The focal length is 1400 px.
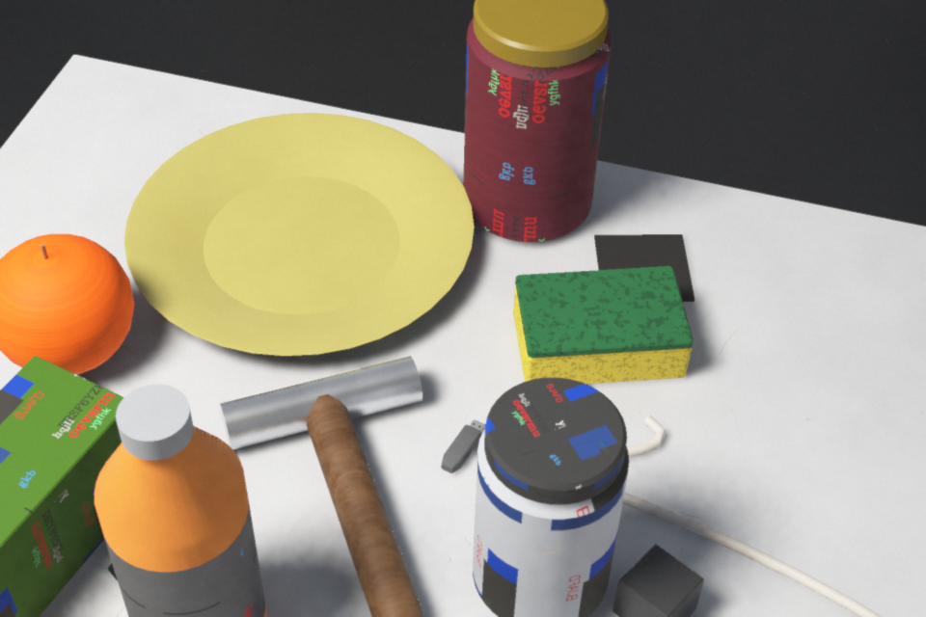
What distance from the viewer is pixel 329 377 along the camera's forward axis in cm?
78.4

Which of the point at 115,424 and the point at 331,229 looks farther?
the point at 331,229

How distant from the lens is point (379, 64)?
232.7 centimetres

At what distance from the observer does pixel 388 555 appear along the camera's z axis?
0.706 metres

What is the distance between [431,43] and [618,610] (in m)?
1.767

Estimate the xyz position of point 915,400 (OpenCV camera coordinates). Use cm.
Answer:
(26.2, 5.3, 81.3)

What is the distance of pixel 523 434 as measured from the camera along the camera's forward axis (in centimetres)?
63.4

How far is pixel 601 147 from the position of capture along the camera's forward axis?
2.196 metres

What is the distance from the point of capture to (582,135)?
83.5 centimetres

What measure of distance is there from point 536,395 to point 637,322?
0.173 metres

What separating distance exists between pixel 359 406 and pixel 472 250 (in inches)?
6.13

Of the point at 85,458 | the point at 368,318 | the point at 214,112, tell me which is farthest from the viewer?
the point at 214,112

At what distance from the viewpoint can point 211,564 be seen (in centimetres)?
61.4

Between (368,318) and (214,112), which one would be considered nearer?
(368,318)

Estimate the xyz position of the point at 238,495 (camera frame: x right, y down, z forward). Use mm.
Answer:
(-98, 81, 611)

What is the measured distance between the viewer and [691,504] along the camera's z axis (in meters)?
0.761

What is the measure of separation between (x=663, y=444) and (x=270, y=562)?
227 mm
